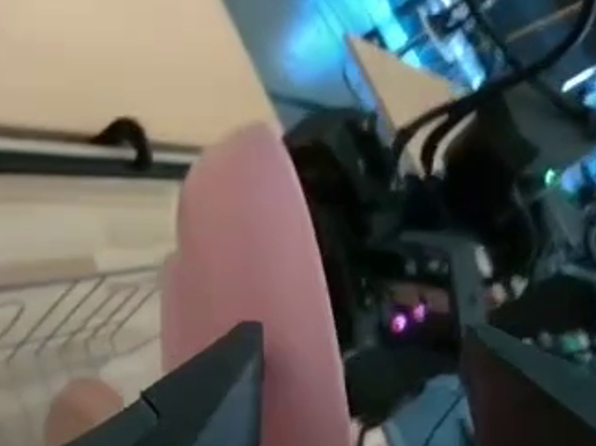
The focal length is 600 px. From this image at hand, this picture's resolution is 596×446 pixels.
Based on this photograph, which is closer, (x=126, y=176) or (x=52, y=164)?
(x=52, y=164)

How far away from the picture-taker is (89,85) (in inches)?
31.62

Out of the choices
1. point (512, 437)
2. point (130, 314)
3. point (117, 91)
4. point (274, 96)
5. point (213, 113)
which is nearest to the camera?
point (512, 437)

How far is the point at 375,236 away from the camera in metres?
0.293

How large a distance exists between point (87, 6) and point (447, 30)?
3402mm

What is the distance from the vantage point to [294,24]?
3.680m

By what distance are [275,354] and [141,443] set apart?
0.049 m

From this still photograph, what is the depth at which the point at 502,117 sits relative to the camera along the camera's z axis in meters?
0.305

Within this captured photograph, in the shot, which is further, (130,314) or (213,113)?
(213,113)

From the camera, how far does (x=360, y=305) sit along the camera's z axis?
285mm

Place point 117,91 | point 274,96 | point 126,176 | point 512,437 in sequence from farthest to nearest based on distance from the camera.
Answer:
point 274,96
point 117,91
point 126,176
point 512,437

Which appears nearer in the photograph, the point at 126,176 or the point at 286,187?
the point at 286,187

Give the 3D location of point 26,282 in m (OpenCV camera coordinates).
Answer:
(-0.258, 0.057, 0.569)

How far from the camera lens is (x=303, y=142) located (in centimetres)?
30.9

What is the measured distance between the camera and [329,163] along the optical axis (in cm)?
30.7

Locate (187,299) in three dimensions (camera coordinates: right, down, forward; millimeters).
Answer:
(-24, 17, 129)

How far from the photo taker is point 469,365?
98 mm

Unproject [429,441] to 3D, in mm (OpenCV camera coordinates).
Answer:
(552, 923, 2472)

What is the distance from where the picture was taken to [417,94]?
8.165ft

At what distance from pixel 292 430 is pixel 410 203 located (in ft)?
0.758

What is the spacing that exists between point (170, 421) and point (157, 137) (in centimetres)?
83.2

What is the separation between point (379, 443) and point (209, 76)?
67.5 cm
